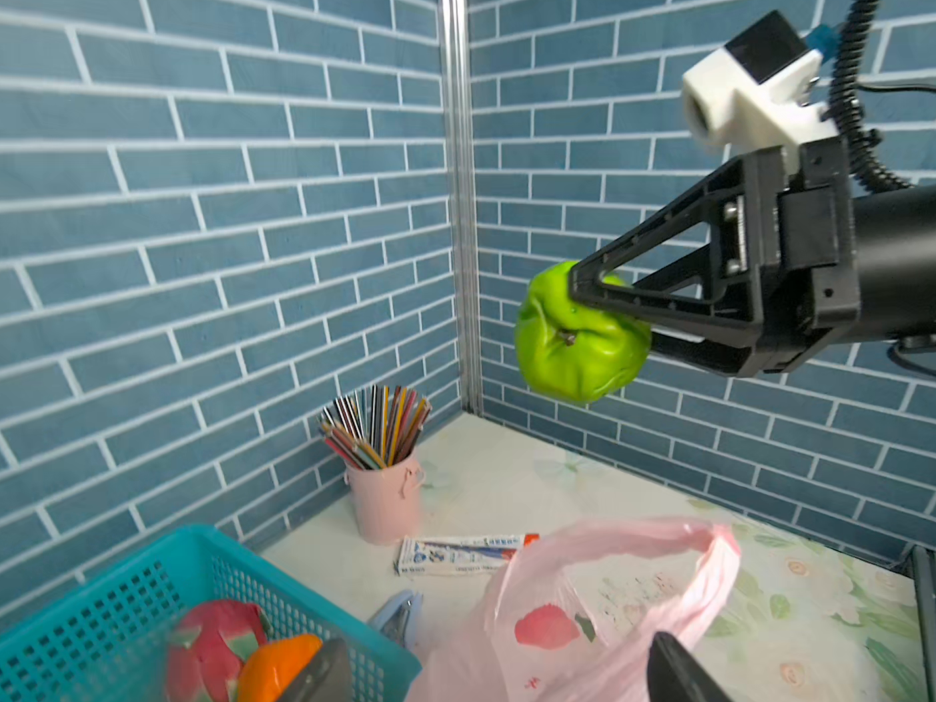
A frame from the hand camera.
Facing the camera, which way do I nudge the dragon fruit seen at 211,650 so it gets nearer the green fruit seen at 571,345, my left or right?
left
Would a coin placed midway between the orange seen at 271,672 and the green fruit seen at 571,345 be on the right of the green fruit seen at 571,345 in the photo?
no
Taking the top-left corner as the origin, which would have the maximum y pixel coordinate, the blue stapler or the green fruit seen at 571,345?
the blue stapler
In a 1x2 grid whose cells are indexed by decreasing x, which cell contains the dragon fruit seen at 211,650, column 1 or column 0?
column 1
Which way should the orange seen at 271,672 slide to get closer to the centre of the photo, right or left?
right
If the gripper must move toward the blue stapler, should it shift left or right in the camera image?
left
